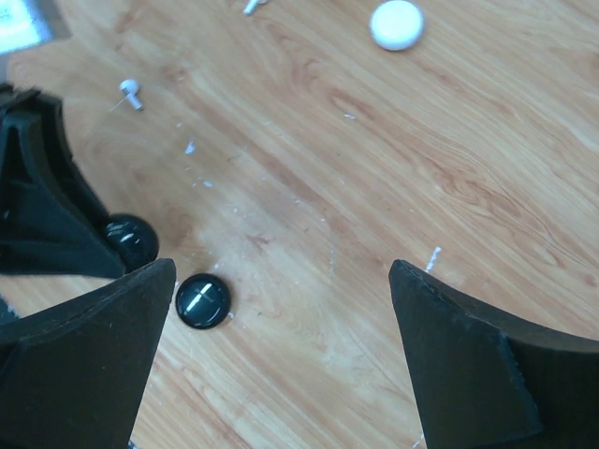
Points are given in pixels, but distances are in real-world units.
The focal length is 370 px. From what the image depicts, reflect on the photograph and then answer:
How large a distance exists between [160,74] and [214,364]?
293mm

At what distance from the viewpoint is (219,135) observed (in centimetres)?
35.9

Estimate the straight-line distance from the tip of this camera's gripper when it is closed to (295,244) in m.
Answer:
0.19

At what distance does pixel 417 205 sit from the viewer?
33.4 cm

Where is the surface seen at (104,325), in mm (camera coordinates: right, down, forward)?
(-52, 28, 97)

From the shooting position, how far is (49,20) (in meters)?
0.18

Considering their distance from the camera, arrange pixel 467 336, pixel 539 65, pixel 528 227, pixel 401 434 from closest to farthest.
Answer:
pixel 467 336 < pixel 401 434 < pixel 528 227 < pixel 539 65

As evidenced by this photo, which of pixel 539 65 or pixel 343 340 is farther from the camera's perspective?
pixel 539 65

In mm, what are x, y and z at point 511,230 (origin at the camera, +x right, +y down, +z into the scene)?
(193, 8, 325)

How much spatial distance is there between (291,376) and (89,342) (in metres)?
0.25

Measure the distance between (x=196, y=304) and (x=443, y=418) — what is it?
9.69 inches

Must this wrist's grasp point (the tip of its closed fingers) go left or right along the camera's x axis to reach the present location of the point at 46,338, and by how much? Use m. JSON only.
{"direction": "left", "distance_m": 0.046}

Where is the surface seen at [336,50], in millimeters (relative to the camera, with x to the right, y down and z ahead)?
(40, -174, 368)

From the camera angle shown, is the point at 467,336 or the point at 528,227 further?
the point at 528,227

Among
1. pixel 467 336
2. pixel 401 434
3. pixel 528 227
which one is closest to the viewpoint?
pixel 467 336

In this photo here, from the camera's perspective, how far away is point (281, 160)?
0.35m

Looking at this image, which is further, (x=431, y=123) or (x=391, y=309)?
(x=431, y=123)

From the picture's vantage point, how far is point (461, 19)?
0.36 m

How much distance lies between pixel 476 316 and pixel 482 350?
1.2 cm

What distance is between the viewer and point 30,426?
0.235 feet

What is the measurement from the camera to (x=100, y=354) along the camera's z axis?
9.5 cm

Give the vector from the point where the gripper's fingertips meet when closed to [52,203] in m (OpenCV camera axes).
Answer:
(-0.138, -0.031, 0.064)

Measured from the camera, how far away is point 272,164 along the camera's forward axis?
35.0 centimetres

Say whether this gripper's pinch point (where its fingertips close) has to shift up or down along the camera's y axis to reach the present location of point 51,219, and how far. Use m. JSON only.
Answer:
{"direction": "up", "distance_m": 0.021}

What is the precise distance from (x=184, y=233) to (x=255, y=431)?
0.19m

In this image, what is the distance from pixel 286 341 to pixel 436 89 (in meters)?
0.28

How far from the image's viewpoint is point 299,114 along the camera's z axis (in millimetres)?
358
